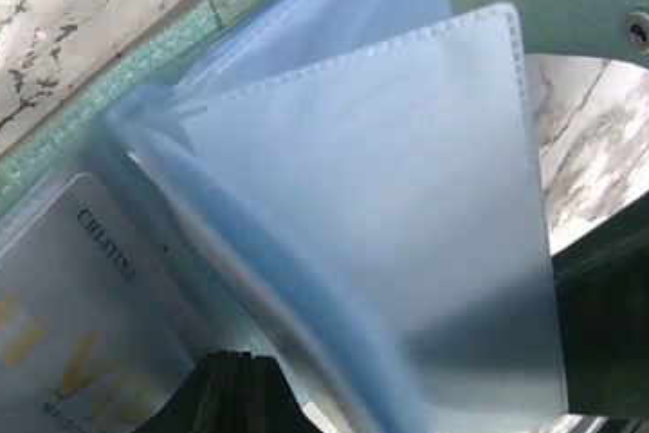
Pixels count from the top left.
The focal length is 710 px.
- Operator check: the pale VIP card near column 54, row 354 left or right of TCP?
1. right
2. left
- 2.
